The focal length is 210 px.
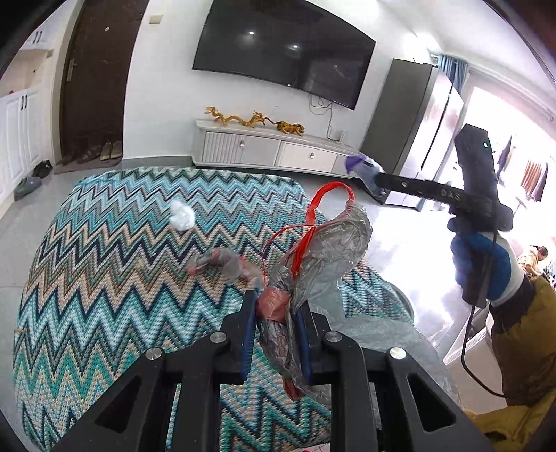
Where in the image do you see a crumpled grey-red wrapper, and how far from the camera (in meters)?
[222,263], 0.286 meters

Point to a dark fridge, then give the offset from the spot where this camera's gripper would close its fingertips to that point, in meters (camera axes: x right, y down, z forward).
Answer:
(417, 129), offset (1.388, -1.132, 1.385)

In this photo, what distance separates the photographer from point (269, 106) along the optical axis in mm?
1519

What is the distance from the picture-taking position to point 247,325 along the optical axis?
0.086 meters

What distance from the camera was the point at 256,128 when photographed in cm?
147.6

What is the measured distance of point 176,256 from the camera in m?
0.287

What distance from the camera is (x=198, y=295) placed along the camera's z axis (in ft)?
0.822

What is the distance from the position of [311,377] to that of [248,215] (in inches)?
14.58

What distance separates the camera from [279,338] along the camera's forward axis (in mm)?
96

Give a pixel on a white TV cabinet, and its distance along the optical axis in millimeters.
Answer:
(264,150), 1521 millimeters

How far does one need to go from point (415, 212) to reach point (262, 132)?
2209 mm

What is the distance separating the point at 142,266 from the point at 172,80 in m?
1.560

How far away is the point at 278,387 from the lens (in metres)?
0.188

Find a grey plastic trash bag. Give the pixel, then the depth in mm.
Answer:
(330,250), 117 mm

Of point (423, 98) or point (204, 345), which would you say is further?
point (423, 98)

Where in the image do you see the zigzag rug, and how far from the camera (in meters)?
[104, 278], 0.216 meters

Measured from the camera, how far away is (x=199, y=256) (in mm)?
283

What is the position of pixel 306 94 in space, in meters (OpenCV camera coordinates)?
(0.283, -1.315, 1.560)

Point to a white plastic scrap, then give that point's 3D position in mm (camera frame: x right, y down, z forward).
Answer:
(182,216), at (-145, -41, 315)

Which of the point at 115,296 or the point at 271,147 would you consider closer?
the point at 115,296

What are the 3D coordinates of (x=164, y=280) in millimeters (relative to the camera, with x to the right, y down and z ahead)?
(-143, 49, 250)

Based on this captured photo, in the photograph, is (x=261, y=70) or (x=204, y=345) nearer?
(x=204, y=345)

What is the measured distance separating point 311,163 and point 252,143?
1.956 feet
